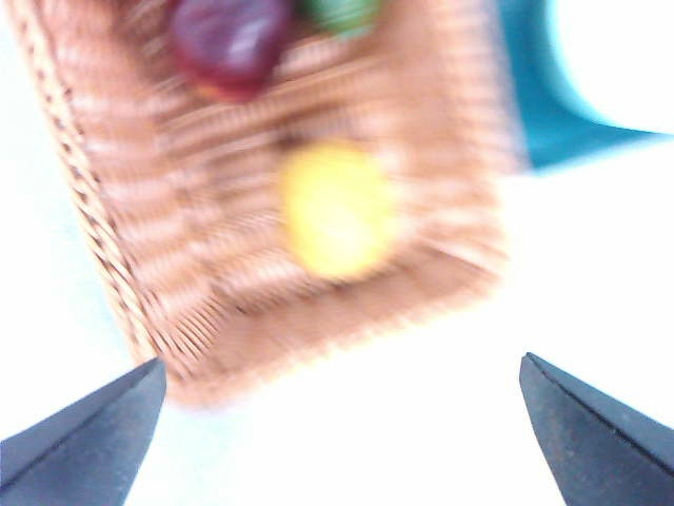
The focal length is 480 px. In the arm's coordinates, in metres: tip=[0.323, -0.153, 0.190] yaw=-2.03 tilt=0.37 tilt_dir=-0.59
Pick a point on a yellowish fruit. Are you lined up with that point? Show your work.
Yellowish fruit: pixel (338, 210)
Where the gripper would land: (335, 311)
Gap right in the image: about 0.001 m
Gap up in the image: about 0.052 m
Image right, in the arm's axes = (cos(yaw), sin(yaw)) = (cos(-2.03), sin(-2.03)) = (-0.443, -0.896)
Image up, in the arm's axes = (-sin(yaw), cos(yaw)) = (0.896, -0.443)
Move = gap right * image right + gap up * image up = 0.001 * (-0.443, -0.896) + 0.052 * (0.896, -0.443) = (0.046, -0.024) m
Goal = tip + move = (0.323, -0.153) + (0.046, -0.024) = (0.369, -0.177) m
Length of the move = sqrt(0.046^2 + (-0.024)^2) = 0.052 m
Lined up (within 0.02 m)? 0.052 >= 0.02, so no
